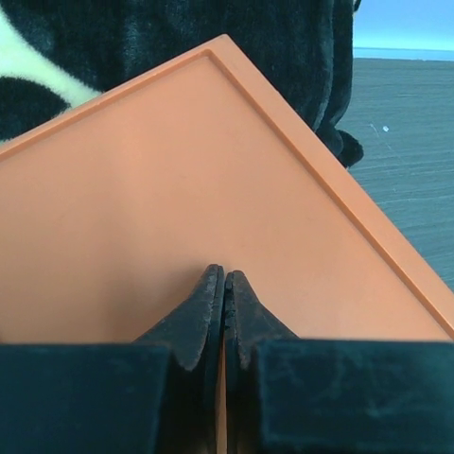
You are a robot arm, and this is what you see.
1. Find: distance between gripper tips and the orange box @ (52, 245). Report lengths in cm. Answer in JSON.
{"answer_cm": 6.0}
